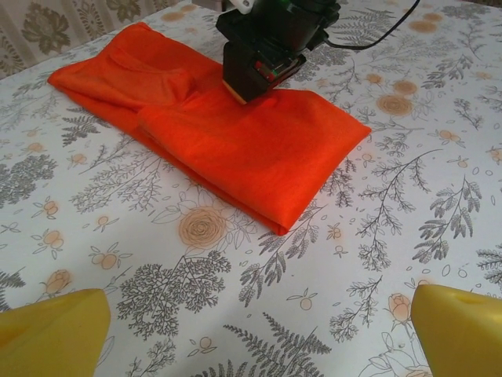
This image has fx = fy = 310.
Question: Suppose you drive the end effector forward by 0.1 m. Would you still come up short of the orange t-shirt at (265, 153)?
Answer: Yes

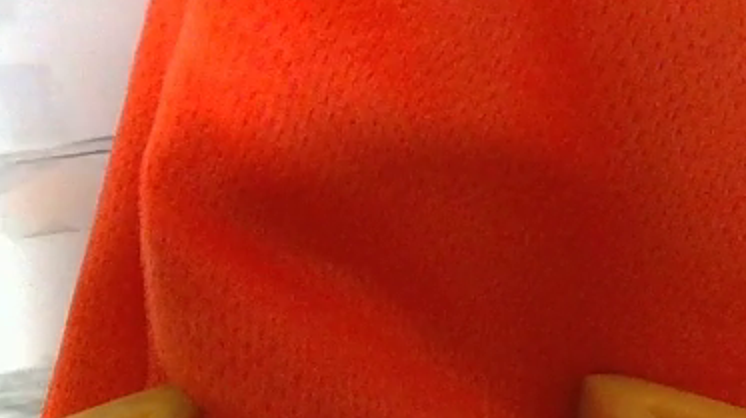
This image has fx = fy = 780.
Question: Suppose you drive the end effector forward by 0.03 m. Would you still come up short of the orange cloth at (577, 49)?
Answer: No

